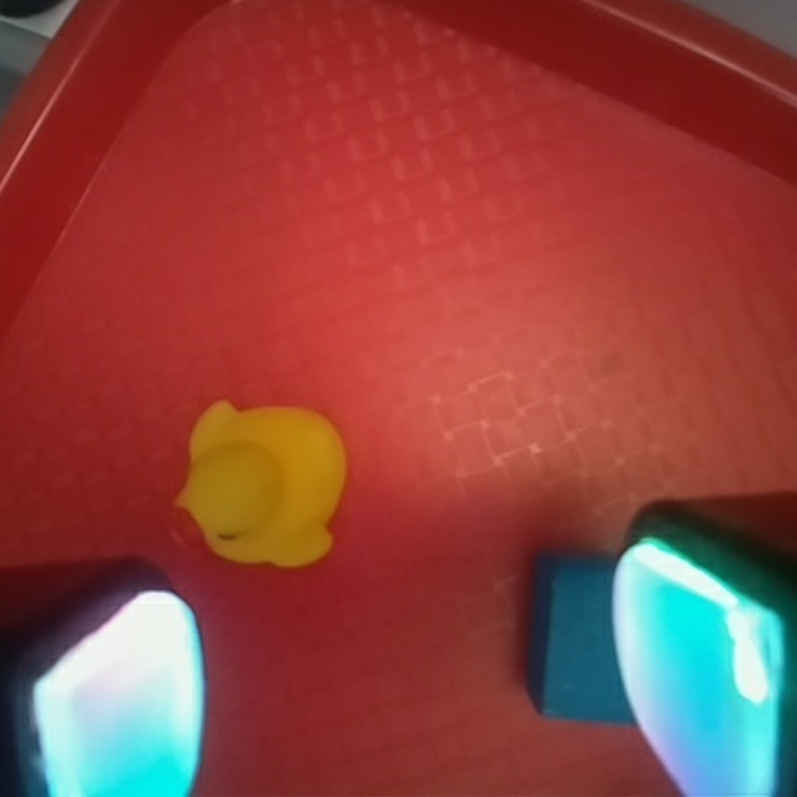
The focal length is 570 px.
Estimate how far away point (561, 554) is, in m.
0.119
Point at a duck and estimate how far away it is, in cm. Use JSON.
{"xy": [267, 483], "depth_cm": 10.6}
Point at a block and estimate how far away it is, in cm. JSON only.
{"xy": [574, 661], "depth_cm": 10.6}
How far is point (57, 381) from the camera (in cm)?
12.8
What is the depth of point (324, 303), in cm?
12.9
